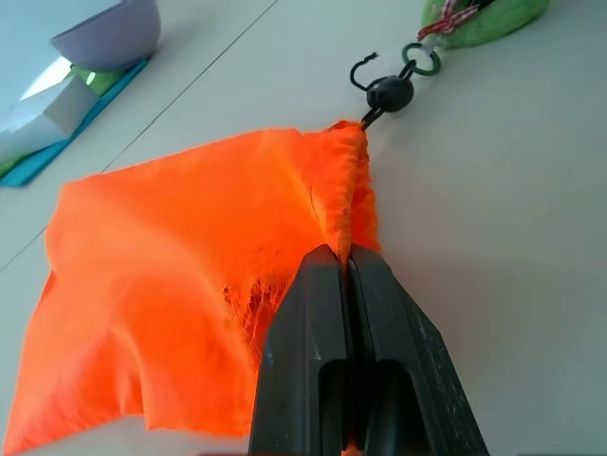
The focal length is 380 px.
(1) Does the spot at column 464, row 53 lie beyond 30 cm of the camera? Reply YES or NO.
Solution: NO
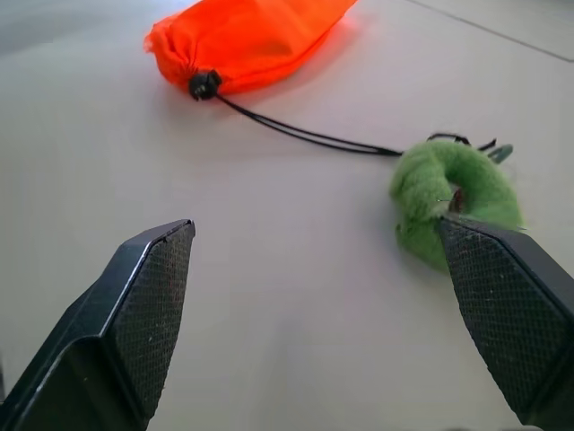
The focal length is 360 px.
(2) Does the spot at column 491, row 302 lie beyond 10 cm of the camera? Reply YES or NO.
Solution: NO
